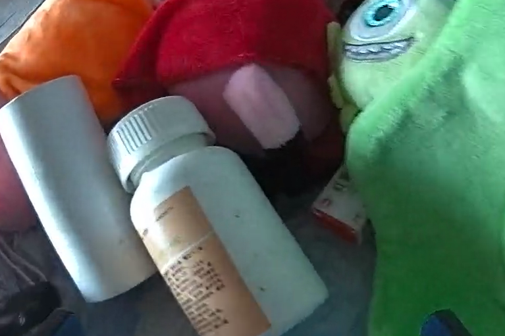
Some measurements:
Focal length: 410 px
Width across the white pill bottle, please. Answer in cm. 4.7 cm.
